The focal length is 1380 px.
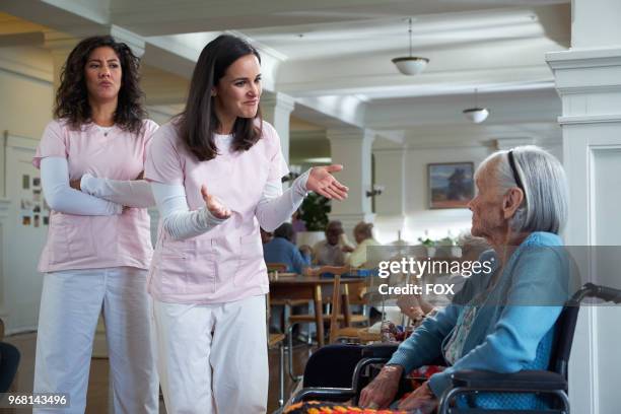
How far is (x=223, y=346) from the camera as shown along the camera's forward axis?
11.6ft

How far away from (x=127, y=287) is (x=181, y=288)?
90 centimetres

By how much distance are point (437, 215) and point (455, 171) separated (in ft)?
3.26

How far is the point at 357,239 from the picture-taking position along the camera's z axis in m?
16.7

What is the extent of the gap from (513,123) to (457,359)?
2000 cm

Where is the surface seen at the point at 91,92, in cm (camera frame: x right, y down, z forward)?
(-69, -36, 435)

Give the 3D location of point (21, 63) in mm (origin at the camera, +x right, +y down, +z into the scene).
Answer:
(-3196, -1589, 15311)

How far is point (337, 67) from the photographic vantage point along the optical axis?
692 inches

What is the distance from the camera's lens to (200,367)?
11.5 ft

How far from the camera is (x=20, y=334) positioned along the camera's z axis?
1532 cm

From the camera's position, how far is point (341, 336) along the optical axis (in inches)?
366

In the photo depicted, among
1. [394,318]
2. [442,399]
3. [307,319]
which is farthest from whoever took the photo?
[307,319]

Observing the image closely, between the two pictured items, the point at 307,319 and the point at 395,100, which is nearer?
the point at 307,319

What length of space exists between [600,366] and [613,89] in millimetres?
903

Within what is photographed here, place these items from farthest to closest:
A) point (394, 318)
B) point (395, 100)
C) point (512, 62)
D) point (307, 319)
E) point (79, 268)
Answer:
1. point (395, 100)
2. point (512, 62)
3. point (307, 319)
4. point (394, 318)
5. point (79, 268)

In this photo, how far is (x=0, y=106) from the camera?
15.0 m

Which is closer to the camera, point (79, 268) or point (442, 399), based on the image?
point (442, 399)

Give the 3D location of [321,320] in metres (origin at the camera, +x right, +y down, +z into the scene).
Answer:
(0.09, 0.91, 11.10)

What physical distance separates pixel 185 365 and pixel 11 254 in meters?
12.3

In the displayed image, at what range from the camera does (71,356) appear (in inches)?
168

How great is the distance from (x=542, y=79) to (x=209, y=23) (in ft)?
19.3

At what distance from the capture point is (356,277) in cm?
1249

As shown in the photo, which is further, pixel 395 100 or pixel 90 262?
pixel 395 100
